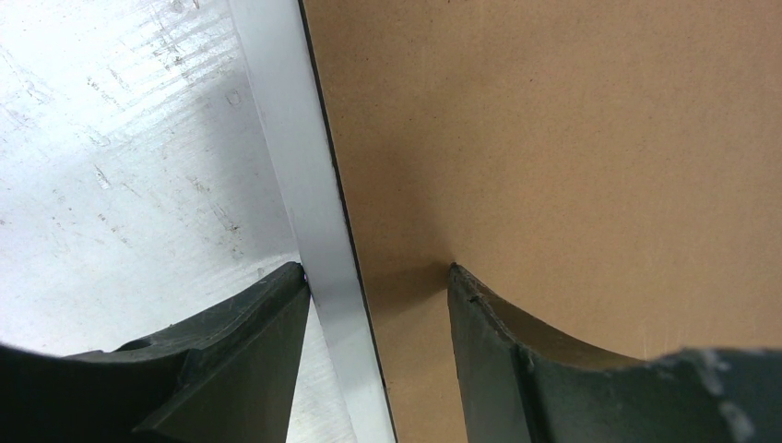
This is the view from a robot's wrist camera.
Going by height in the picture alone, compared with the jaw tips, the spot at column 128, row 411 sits lower.
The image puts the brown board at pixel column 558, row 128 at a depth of 5.6 in.
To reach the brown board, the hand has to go right.
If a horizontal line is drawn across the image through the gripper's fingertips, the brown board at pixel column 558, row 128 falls above it.
